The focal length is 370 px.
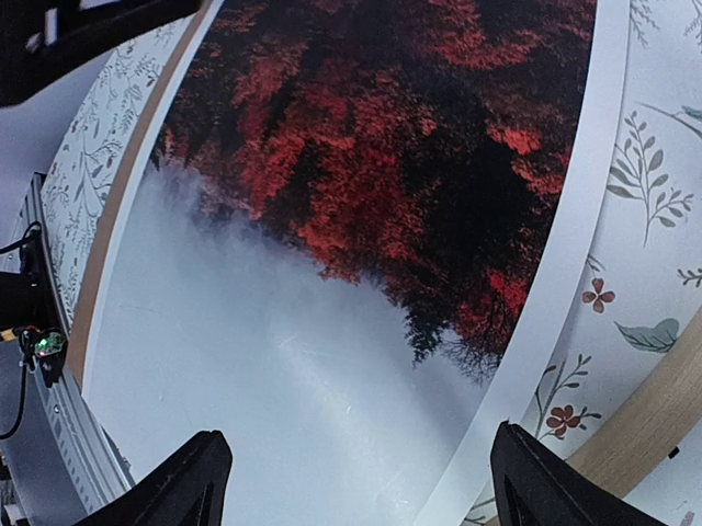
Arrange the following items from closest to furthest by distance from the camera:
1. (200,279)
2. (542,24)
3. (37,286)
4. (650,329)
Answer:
(650,329)
(542,24)
(200,279)
(37,286)

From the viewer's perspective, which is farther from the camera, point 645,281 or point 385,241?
point 385,241

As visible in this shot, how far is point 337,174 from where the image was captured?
17.3cm

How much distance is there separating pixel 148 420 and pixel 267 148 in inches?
7.77

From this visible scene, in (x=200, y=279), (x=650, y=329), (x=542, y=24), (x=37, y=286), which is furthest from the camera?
(x=37, y=286)

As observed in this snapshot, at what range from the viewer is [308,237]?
6.91 inches

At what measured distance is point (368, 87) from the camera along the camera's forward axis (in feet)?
0.563

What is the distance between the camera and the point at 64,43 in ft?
0.272

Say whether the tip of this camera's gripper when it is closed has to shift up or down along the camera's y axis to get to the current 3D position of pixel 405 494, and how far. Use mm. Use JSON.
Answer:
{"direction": "down", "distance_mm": 50}

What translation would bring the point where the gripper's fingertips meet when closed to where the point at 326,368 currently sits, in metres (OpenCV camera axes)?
(-0.013, -0.004, 0.071)

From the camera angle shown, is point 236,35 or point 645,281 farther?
point 236,35

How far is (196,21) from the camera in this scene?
0.835ft

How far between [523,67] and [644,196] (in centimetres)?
7.6

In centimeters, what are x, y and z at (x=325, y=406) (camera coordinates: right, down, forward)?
(-1.3, 6.6, 16.2)

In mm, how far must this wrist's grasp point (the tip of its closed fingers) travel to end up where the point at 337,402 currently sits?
68

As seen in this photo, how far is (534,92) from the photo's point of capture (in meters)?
0.137

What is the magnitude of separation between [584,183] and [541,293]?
0.155 ft

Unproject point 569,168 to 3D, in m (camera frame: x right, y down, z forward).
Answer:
(0.087, -0.037, 0.129)

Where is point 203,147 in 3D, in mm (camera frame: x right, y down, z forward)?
(-95, -72, 218)

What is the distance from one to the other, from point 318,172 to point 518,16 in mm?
127

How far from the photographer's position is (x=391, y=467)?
0.476 feet

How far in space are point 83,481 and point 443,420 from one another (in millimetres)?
362

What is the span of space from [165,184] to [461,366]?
0.714ft

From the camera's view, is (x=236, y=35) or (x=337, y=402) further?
(x=236, y=35)

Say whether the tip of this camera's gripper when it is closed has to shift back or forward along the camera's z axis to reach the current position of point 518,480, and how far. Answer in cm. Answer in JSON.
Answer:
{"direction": "back", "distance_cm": 1.8}

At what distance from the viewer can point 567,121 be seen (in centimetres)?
13.0

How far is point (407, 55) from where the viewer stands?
16.5cm
